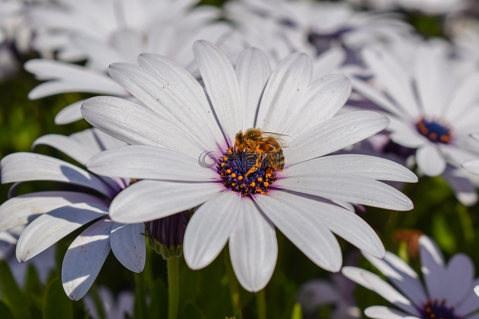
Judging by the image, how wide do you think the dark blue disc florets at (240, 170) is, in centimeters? 1.3 cm
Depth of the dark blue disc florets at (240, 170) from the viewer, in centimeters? 17.5 cm
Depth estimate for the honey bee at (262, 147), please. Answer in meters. 0.176 m
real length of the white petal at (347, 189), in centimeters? 2.8 cm
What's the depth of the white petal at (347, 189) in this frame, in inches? 6.3 in
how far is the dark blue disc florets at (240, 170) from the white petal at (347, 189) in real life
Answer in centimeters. 2.8 cm
